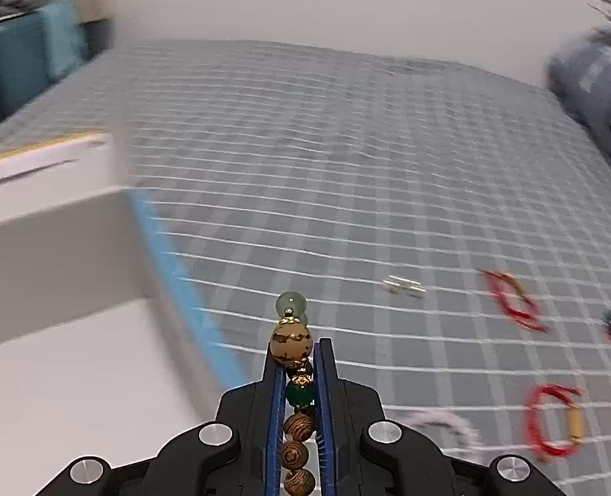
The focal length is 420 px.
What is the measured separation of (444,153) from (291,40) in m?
0.657

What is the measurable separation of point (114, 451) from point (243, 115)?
69.2 centimetres

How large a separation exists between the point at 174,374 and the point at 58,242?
0.139 metres

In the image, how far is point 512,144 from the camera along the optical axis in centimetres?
81.4

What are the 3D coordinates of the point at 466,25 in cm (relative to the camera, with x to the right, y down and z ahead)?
(47.4, -65.4, 102.4)

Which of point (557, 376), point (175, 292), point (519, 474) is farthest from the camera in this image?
point (557, 376)

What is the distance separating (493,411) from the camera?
29.2cm

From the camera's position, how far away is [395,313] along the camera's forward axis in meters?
0.380

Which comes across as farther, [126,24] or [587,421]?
[126,24]

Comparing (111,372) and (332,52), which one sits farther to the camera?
(332,52)

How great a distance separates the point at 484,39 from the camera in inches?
40.94

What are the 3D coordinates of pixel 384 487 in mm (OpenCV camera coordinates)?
(15, 44, 67)

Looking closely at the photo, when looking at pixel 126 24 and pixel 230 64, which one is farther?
pixel 126 24

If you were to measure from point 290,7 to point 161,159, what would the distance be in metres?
0.733

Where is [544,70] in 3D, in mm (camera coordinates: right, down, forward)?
(747, -560, 1054)

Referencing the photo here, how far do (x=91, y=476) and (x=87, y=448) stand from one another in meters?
0.237

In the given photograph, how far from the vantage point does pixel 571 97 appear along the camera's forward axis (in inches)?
37.40

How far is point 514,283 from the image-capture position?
0.423m

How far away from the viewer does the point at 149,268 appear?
1.068 feet

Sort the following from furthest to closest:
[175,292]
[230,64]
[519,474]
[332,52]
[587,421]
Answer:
[332,52], [230,64], [587,421], [175,292], [519,474]

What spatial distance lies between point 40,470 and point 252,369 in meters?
0.187

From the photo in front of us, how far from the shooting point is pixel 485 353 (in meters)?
0.342

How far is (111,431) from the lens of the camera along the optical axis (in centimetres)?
25.5
